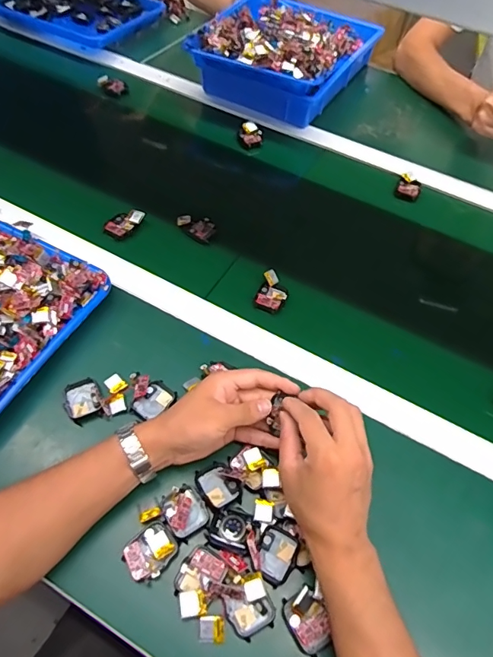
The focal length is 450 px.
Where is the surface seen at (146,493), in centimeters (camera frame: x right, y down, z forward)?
(-9.7, 16.0, 43.5)

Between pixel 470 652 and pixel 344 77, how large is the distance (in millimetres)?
854

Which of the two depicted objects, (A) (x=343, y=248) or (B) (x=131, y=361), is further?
(A) (x=343, y=248)

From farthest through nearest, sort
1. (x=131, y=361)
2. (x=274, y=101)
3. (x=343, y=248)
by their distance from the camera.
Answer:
1. (x=343, y=248)
2. (x=274, y=101)
3. (x=131, y=361)

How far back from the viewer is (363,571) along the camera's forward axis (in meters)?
0.354

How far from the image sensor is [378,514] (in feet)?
1.497

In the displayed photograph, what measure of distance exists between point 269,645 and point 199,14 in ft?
3.851

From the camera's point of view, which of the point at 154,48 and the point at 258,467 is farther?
the point at 154,48

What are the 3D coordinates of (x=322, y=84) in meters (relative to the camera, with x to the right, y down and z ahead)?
(0.124, -0.402, 0.738)

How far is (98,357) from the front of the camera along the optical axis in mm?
515

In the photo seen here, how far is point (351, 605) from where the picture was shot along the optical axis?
34.3 cm

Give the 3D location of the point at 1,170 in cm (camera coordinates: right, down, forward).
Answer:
(-44.1, -28.4, 80.9)

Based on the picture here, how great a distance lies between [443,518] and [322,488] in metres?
0.174

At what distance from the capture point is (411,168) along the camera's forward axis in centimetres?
74.4

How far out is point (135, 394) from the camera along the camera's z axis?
49.2 cm

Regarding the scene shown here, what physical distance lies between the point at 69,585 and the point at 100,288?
312 millimetres

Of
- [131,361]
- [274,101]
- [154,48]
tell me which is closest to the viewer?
[131,361]

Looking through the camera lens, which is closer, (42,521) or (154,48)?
(42,521)

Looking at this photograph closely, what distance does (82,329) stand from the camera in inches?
20.61

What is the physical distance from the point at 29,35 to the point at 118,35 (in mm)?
195

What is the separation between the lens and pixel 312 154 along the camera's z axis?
30.54 inches

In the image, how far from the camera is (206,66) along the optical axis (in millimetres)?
768

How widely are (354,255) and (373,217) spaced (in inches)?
4.15
